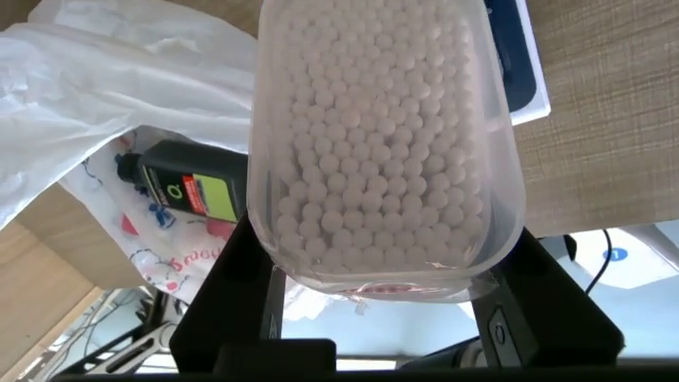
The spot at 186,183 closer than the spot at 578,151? nope
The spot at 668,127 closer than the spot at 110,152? yep
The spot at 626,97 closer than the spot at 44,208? yep
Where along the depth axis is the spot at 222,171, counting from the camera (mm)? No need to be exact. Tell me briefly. About 314 millimetres.
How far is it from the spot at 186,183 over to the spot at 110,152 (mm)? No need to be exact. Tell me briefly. Somewhere around 105 millimetres.
